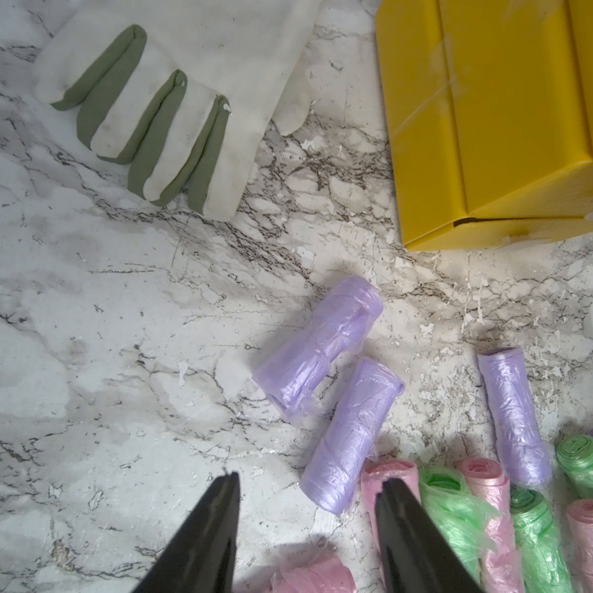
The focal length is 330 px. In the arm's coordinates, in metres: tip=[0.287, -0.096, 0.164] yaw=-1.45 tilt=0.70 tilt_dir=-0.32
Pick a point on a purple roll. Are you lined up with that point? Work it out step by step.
Purple roll: pixel (354, 437)
Where the gripper would land if lowered straight down: (235, 411)
Offset right in the image ≈ 0.077 m
Offset up in the image ≈ -0.015 m
Image right, in the arm's axes = (cos(yaw), sin(yaw)) = (cos(-1.45), sin(-1.45)) = (0.121, -0.993)
Image up, in the arm's axes = (-sin(yaw), cos(yaw)) = (0.993, 0.121)
Move = offset right * image right + offset up * image up = 0.077 * (0.121, -0.993) + (-0.015) * (0.993, 0.121) = (-0.006, -0.078) m
New position = tip + move = (0.287, -0.096) + (-0.006, -0.078) = (0.281, -0.174) m
Length of the move = sqrt((-0.006)^2 + (-0.078)^2) = 0.078 m
Lined up (within 0.02 m)? 0.078 >= 0.02, so no
